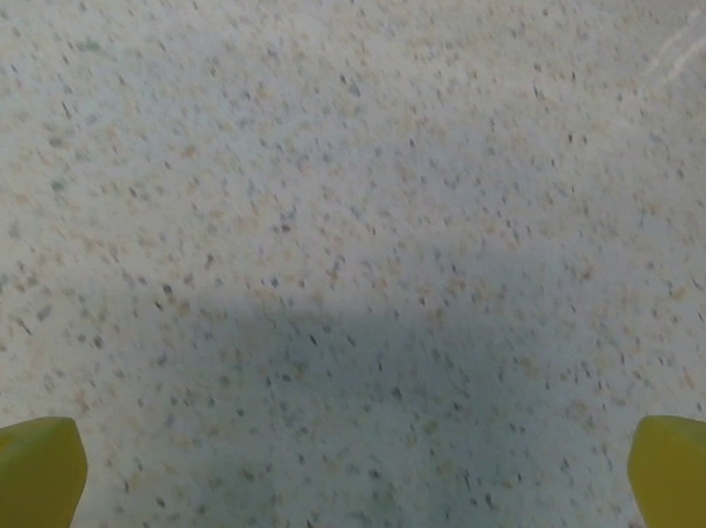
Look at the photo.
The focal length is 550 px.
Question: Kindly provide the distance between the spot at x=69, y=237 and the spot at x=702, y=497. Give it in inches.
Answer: Approx. 6.7in.

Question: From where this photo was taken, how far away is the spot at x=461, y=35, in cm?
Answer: Approx. 24.6cm.

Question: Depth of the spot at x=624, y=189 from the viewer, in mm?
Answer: Approx. 228mm.

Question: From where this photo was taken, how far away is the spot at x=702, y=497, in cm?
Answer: Approx. 7.8cm.

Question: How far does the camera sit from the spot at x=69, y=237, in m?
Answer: Approx. 0.170m.

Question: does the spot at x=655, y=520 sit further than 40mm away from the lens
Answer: Yes.

